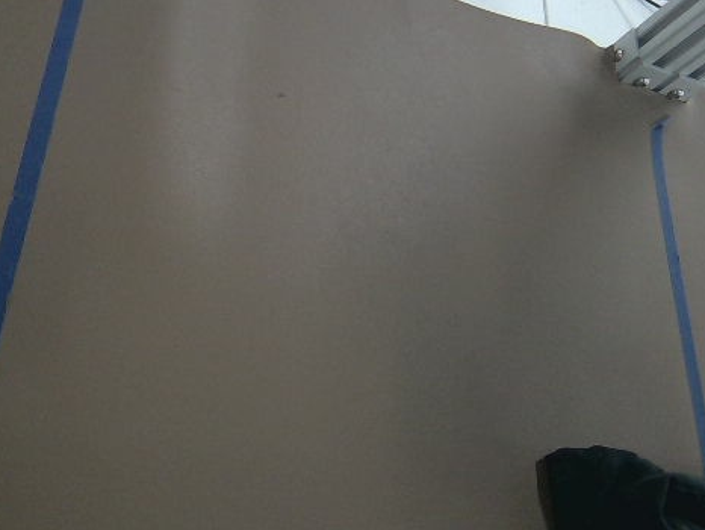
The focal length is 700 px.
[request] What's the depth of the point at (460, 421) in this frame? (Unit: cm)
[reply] 37 cm
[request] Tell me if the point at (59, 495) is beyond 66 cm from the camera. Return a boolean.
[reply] False
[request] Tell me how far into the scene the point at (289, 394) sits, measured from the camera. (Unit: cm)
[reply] 34 cm
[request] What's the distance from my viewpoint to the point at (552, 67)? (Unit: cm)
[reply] 50 cm
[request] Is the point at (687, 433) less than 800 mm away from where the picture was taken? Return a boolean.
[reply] True
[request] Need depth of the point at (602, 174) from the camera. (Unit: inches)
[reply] 19 in
